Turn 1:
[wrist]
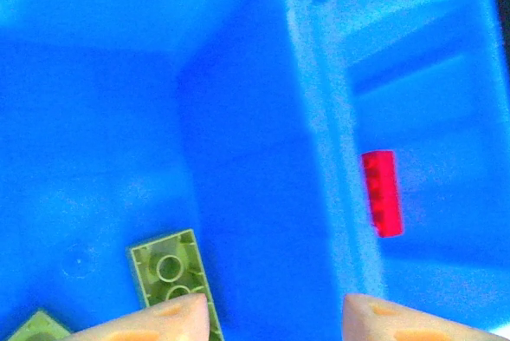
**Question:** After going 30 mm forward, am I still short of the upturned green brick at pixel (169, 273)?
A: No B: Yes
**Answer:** B

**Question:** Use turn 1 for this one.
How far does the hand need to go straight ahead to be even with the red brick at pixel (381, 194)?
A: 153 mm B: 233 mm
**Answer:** A

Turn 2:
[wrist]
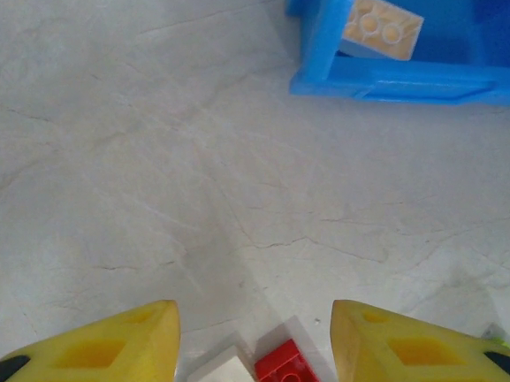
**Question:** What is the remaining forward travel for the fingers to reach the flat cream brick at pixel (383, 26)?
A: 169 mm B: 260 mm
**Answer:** A

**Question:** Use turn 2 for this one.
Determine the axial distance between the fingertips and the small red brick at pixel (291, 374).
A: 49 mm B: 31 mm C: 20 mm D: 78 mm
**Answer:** D

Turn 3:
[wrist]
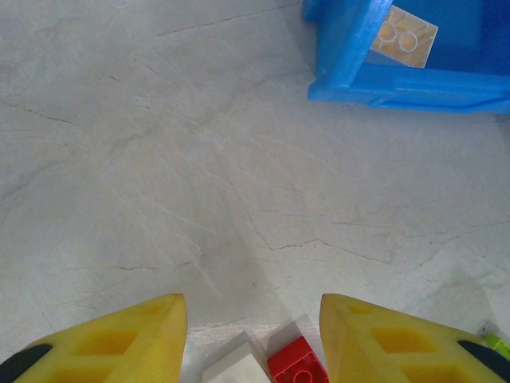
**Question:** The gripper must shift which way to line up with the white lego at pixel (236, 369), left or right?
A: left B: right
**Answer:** A

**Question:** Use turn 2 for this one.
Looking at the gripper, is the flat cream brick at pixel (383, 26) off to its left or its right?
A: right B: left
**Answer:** A

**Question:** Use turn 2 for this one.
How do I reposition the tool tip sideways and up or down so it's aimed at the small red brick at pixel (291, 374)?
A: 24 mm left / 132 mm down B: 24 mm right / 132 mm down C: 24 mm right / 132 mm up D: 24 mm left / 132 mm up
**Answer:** B

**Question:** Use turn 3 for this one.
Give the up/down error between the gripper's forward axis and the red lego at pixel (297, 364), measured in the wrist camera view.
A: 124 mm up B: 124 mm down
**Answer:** B

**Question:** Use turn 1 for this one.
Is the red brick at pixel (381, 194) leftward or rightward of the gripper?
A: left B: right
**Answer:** B

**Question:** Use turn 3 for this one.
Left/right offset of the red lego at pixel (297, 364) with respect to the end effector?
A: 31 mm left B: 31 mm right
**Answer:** B

